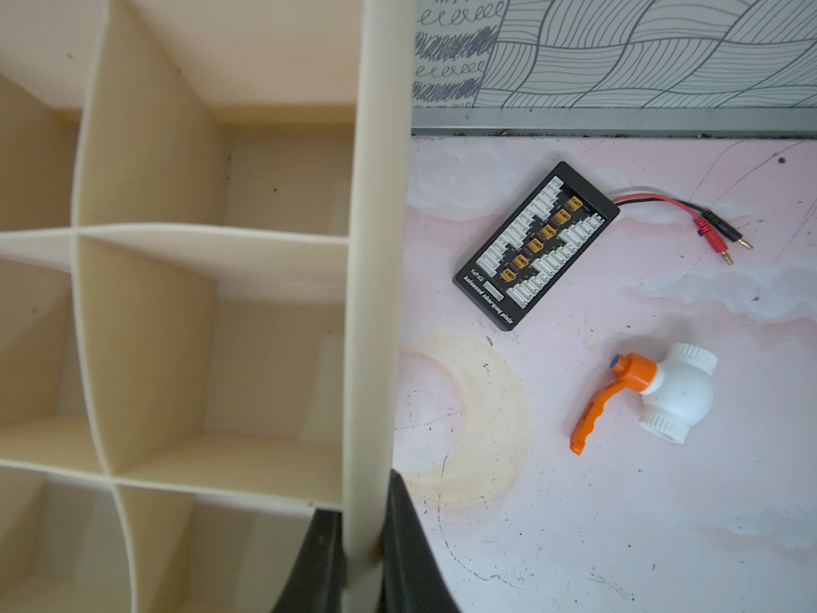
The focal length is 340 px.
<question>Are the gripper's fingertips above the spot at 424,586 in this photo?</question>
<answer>Yes.</answer>
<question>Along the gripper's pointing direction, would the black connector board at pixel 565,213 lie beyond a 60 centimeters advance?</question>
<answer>No</answer>
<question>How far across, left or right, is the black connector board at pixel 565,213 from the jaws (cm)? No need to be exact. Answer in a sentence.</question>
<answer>Lining my fingers up with the black connector board at pixel 565,213 takes a sideways move of 19 centimeters right.</answer>
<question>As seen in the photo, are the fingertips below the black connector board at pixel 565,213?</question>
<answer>Yes.</answer>
